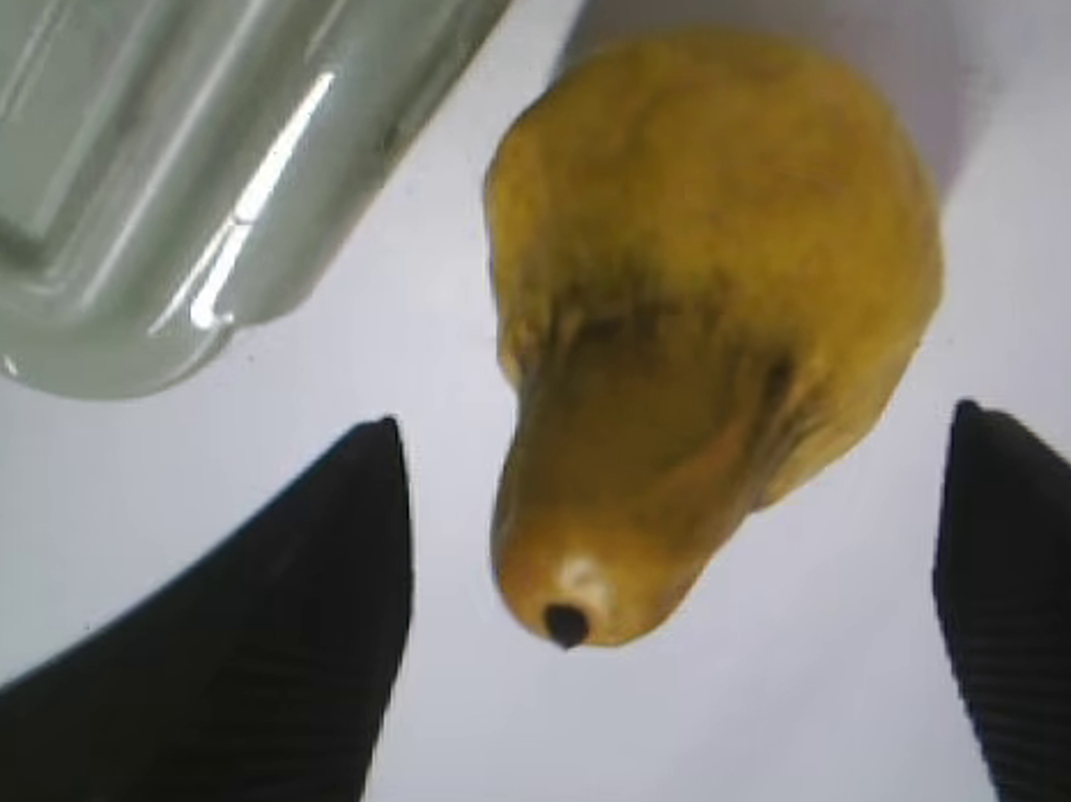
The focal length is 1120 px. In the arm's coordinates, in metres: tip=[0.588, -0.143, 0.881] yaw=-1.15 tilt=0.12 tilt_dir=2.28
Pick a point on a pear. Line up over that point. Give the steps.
Pear: at (725, 253)
Going straight down, the gripper lands at: (673, 487)
Gap right in the image ≈ 0.004 m
Gap up in the image ≈ 0.017 m
Image right, in the arm's axes = (cos(yaw), sin(yaw)) = (cos(-1.15), sin(-1.15)) = (0.408, -0.913)
Image up, in the arm's axes = (-sin(yaw), cos(yaw)) = (0.913, 0.408)
Move = gap right × image right + gap up × image up = 0.004 × (0.408, -0.913) + 0.017 × (0.913, 0.408) = (0.017, 0.003) m
Goal = tip + move = (0.588, -0.143) + (0.017, 0.003) = (0.605, -0.140) m
Distance to move = √(0.017² + 0.003²) = 0.017 m
Lined up to begin with (within 0.02 m)? 0.017 < 0.02, so yes
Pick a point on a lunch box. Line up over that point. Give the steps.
Lunch box: at (196, 44)
Going straight down, the gripper lands at: (673, 487)
Gap right in the image ≈ -0.059 m
Gap up in the image ≈ 0.040 m
Image right, in the arm's axes = (cos(yaw), sin(yaw)) = (cos(-1.15), sin(-1.15)) = (0.408, -0.913)
Image up, in the arm's axes = (-sin(yaw), cos(yaw)) = (0.913, 0.408)
Move = gap right × image right + gap up × image up = -0.059 × (0.408, -0.913) + 0.040 × (0.913, 0.408) = (0.012, 0.070) m
Goal = tip + move = (0.588, -0.143) + (0.012, 0.070) = (0.600, -0.073) m
Distance to move = √(0.012² + 0.070²) = 0.071 m
Lined up to begin with (within 0.02 m)? 0.071 ≥ 0.02, so no
